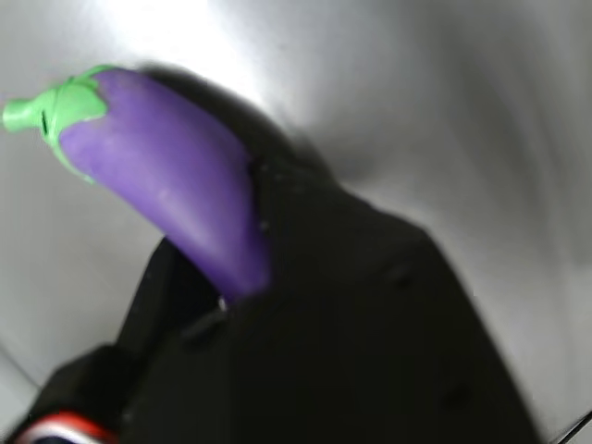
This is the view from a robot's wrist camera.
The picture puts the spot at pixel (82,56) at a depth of 0.12 meters.
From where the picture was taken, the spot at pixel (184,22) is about 0.11 meters away.
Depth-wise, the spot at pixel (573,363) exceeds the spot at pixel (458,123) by 0.05 meters.
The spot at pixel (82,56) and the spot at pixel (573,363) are 0.28 meters apart.
